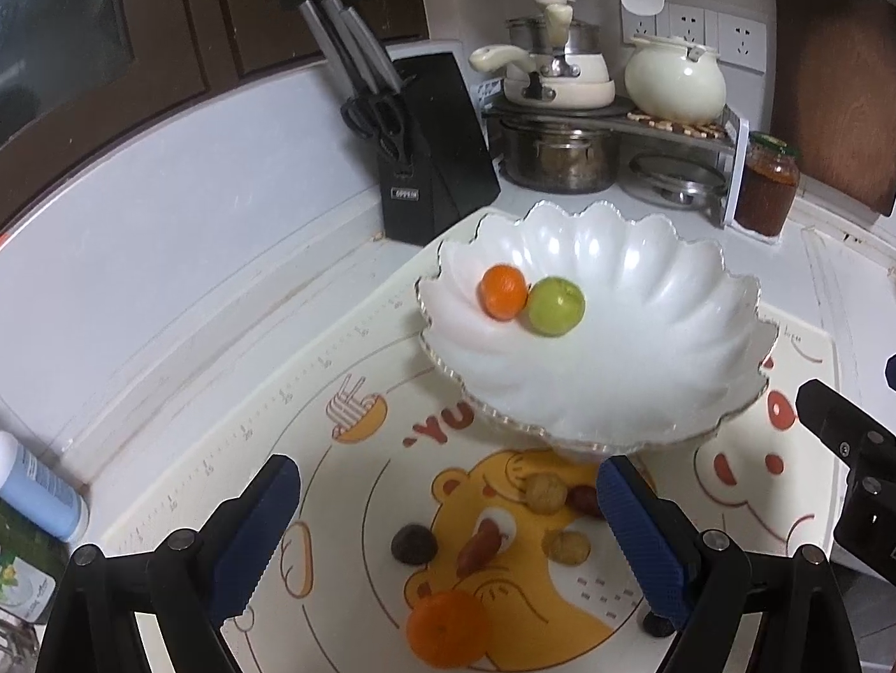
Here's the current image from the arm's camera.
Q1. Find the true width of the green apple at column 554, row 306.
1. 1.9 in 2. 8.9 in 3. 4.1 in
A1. 1

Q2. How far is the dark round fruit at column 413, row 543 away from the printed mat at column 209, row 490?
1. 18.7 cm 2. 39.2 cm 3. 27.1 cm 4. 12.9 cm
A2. 1

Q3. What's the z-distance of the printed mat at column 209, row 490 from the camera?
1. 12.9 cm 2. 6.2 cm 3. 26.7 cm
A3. 3

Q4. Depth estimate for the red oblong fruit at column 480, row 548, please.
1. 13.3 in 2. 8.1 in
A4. 2

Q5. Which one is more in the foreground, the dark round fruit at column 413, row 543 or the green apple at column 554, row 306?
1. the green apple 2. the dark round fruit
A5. 2

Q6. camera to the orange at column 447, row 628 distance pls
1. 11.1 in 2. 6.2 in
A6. 2

